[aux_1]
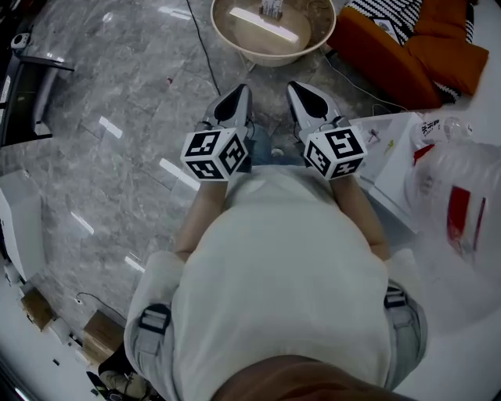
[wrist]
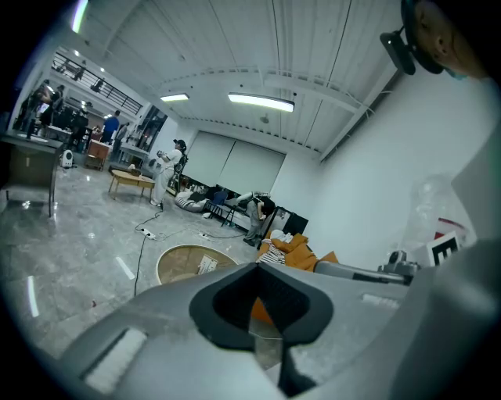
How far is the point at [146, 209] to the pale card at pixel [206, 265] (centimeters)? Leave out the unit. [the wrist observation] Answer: 203
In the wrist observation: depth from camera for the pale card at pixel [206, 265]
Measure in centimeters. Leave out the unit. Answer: 59
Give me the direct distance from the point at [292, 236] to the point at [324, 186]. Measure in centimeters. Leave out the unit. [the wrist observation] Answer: 118
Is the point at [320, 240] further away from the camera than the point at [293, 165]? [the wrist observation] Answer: No
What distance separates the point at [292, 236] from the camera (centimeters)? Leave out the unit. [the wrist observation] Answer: 206
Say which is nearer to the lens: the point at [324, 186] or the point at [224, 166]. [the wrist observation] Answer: point at [324, 186]
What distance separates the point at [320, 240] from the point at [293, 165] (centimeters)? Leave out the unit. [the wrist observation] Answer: 206
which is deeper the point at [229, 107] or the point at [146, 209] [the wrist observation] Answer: point at [229, 107]
